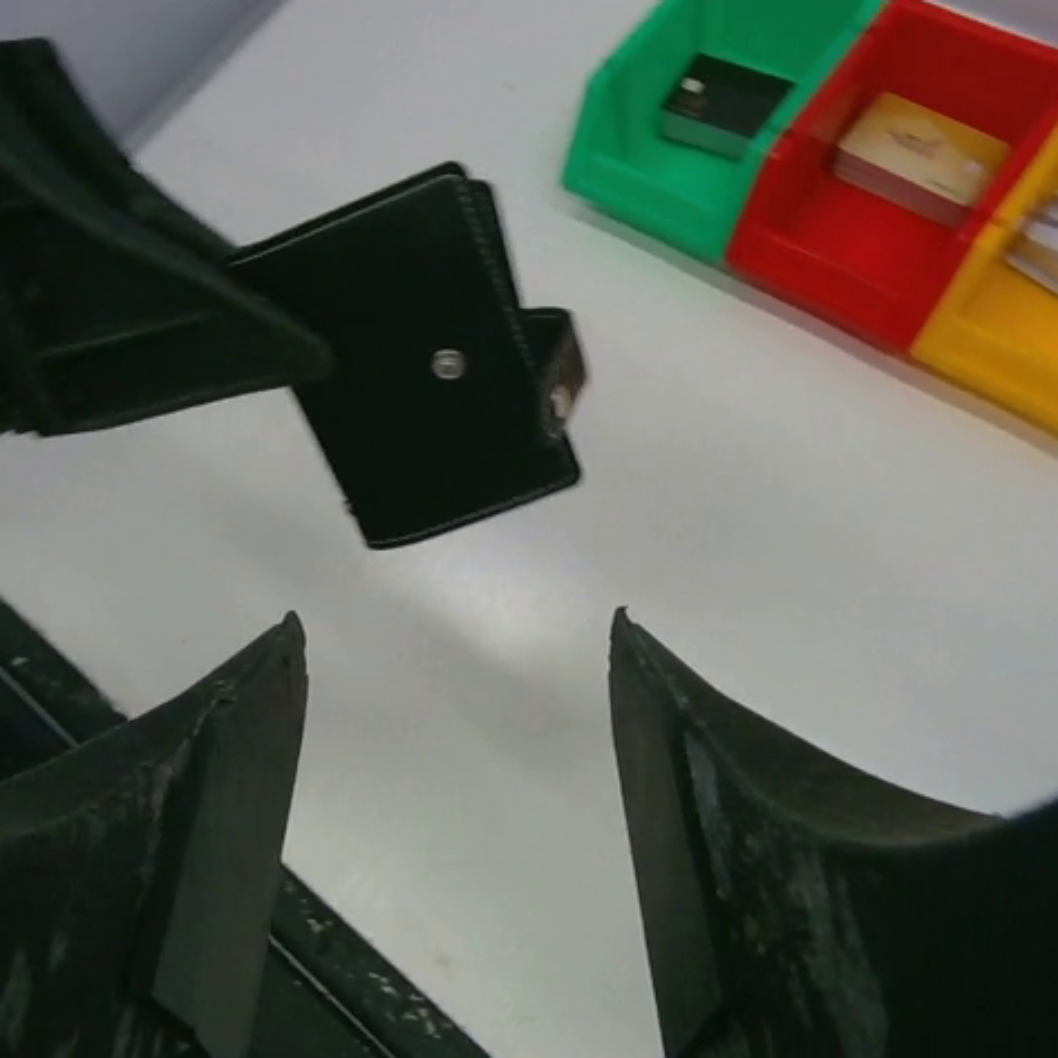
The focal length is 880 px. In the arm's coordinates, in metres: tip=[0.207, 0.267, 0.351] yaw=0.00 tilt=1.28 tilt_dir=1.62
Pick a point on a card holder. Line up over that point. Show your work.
Card holder: at (432, 388)
Where the gripper would land: (586, 816)
Error right in the image ≈ -0.023 m
Error up in the image ≈ 0.099 m
Image right, in the arm's axes = (cos(yaw), sin(yaw)) = (cos(0.00), sin(0.00)) = (1.000, 0.000)
Image up, in the arm's axes = (-sin(yaw), cos(yaw)) = (0.000, 1.000)
Move = error right × image right + error up × image up = -0.023 × (1.000, 0.000) + 0.099 × (0.000, 1.000) = (-0.023, 0.099) m
Target = tip + move = (0.207, 0.267) + (-0.023, 0.099) = (0.184, 0.366) m
Distance to move = √((-0.023)² + 0.099²) = 0.102 m
Lined up already (within 0.02 m)? 0.102 ≥ 0.02, so no
